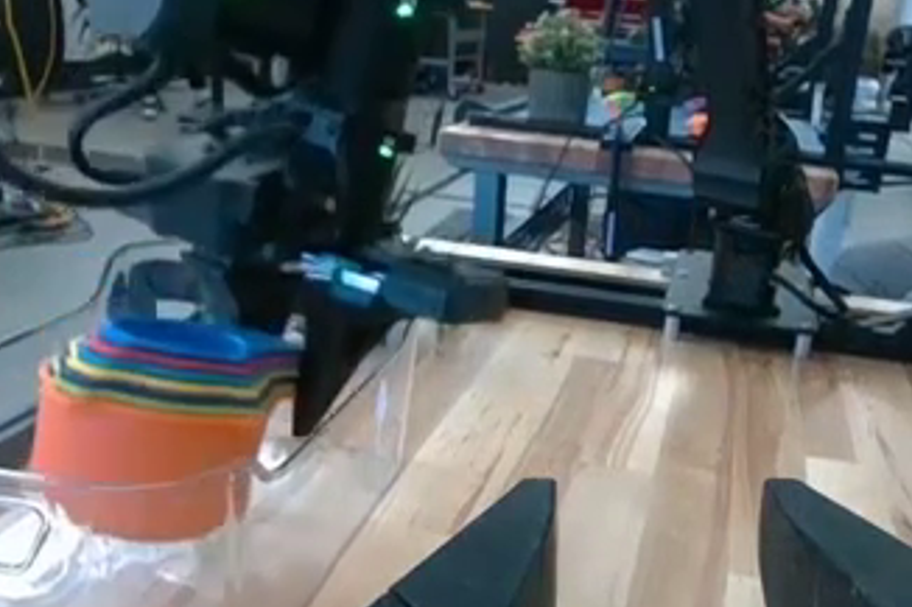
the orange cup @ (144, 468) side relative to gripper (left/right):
left
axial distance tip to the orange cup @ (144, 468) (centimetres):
20
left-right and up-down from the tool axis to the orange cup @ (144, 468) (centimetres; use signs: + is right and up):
(-18, -9)
